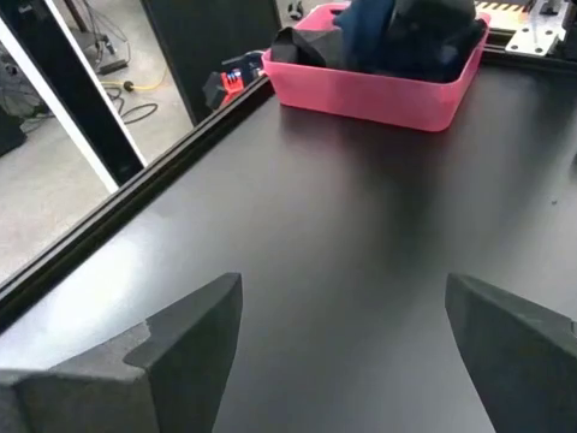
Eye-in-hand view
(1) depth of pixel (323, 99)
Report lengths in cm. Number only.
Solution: 49.8
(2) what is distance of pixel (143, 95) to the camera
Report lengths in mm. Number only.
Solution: 2515
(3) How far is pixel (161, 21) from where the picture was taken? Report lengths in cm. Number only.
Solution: 154.9
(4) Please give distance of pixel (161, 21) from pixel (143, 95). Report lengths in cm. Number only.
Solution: 105.3
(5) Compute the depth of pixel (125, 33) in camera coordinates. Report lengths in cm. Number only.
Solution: 326.0
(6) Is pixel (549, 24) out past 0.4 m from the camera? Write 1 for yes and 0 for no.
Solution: 1
